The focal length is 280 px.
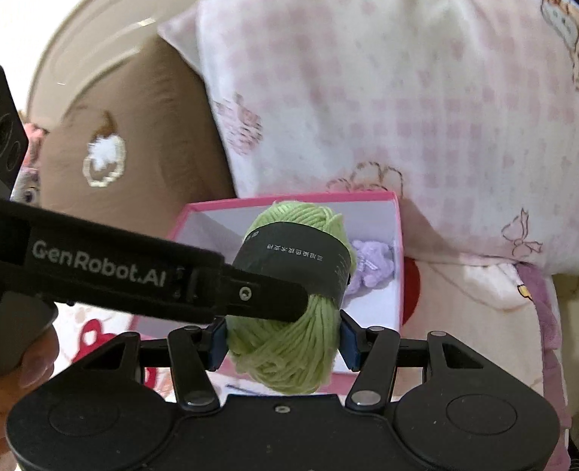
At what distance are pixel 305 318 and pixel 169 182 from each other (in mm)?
353

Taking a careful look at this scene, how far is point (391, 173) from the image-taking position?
30.4 centimetres

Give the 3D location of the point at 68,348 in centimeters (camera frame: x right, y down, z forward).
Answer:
(-43.2, 21.4, 39.9)

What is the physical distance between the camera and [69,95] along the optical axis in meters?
0.411

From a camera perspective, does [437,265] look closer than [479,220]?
No

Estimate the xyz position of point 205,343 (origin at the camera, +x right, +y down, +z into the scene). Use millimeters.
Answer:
(-29, 37, 89)

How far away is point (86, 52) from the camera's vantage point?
0.399m

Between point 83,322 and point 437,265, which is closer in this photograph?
point 437,265

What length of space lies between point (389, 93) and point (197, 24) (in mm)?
249

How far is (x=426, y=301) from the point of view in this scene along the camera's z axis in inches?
12.19

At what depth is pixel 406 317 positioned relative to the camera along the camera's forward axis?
1.000 feet

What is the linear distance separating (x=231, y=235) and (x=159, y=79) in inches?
9.90

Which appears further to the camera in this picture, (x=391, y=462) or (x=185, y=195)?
(x=185, y=195)

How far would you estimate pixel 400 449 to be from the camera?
0.039 m

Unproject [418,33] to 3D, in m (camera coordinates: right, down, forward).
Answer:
(0.126, -0.198, 0.204)

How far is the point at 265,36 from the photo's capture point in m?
0.258

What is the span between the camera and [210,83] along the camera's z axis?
1.032 feet

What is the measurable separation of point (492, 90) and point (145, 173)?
46.5 cm

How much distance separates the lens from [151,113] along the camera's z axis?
34.1cm

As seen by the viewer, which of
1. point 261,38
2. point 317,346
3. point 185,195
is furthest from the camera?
point 185,195

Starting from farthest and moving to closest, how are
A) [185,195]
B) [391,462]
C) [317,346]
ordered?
[185,195]
[317,346]
[391,462]

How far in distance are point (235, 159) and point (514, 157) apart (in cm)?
33.9

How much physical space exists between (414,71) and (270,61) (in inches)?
6.09
